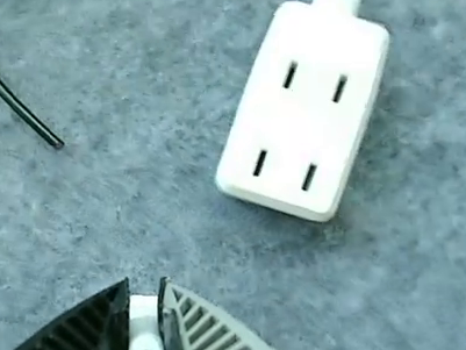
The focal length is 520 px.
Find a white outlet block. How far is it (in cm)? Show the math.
Position in the image: (301, 109)
Edge pixels: (248, 79), (367, 119)
Apparent size = sqrt((367 - 248)^2 + (119 - 79)^2) = 126 px
Actual size: about 2.9 cm
Distance = focal length * actual size / apparent size = 520 * 2.9 / 126 = 12.0 cm
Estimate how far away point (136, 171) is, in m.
0.155
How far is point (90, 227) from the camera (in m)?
0.159
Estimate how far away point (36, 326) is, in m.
0.165
